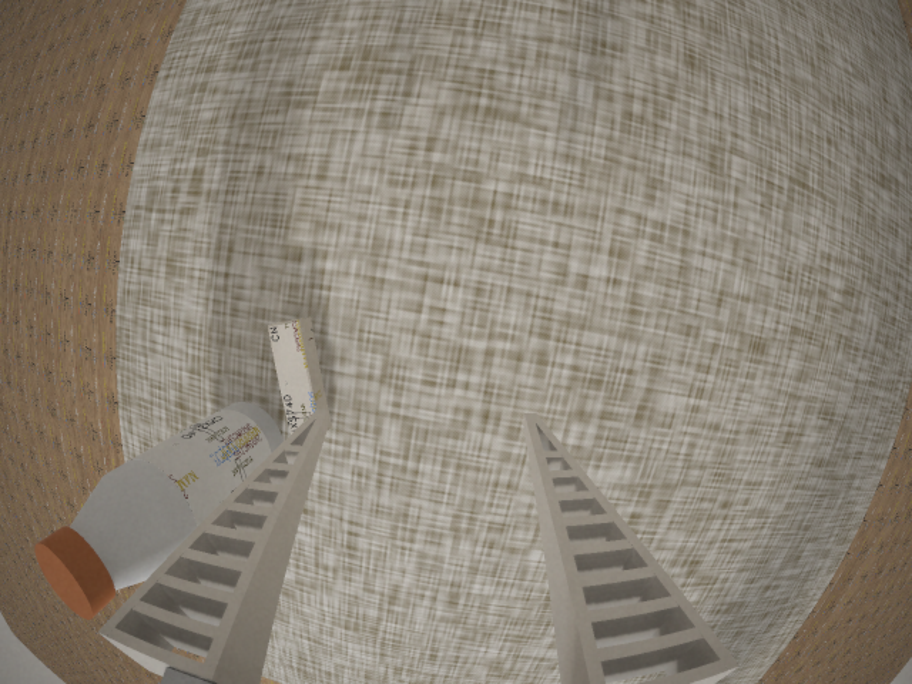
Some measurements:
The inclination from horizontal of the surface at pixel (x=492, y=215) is 0 degrees.
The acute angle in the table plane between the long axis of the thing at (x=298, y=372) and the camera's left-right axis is 82 degrees.
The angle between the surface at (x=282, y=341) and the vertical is 90 degrees.
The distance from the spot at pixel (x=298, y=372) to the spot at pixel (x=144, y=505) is 95 millimeters.
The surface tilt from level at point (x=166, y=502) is 90 degrees.
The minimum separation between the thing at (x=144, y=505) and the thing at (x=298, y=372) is 15 millimeters.
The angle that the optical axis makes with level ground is 80 degrees.
